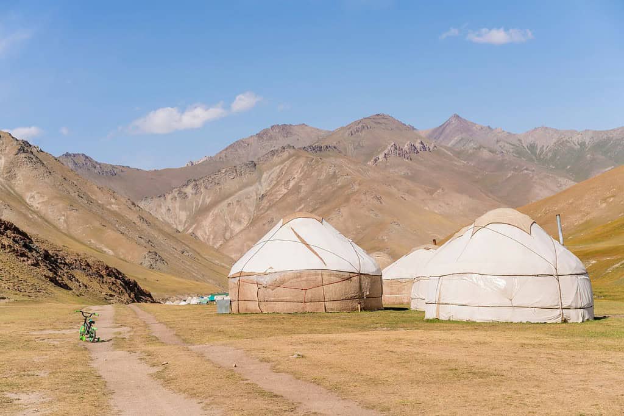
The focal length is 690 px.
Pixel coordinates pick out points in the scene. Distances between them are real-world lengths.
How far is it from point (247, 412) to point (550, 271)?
59.7ft

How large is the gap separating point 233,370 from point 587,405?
24.0 feet

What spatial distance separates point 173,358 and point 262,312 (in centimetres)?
1800

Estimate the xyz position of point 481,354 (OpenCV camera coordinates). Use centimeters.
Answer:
(408, 353, 1652)

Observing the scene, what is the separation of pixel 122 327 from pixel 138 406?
1843 cm

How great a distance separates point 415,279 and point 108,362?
27312mm

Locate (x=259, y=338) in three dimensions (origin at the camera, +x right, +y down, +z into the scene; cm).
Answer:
(-169, 418, 2202)

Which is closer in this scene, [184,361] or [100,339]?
[184,361]

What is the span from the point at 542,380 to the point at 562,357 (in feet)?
11.3

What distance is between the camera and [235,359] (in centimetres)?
1677

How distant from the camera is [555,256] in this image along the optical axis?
26.5m

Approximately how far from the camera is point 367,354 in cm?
1692

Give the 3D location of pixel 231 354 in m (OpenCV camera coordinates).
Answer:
(-2.09, 3.78, 17.75)

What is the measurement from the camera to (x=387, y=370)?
47.4 feet

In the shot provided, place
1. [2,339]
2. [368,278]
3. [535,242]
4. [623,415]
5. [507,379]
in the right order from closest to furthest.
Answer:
[623,415] → [507,379] → [2,339] → [535,242] → [368,278]

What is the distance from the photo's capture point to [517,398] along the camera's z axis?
11.1 m

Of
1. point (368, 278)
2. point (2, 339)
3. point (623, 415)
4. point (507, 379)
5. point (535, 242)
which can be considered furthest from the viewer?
point (368, 278)

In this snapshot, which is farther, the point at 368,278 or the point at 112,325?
the point at 368,278

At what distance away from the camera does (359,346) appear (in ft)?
61.5

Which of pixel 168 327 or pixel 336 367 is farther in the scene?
pixel 168 327

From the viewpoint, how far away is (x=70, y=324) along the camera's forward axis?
2961 centimetres

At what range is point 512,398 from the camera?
11125 mm

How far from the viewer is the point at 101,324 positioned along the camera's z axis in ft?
101
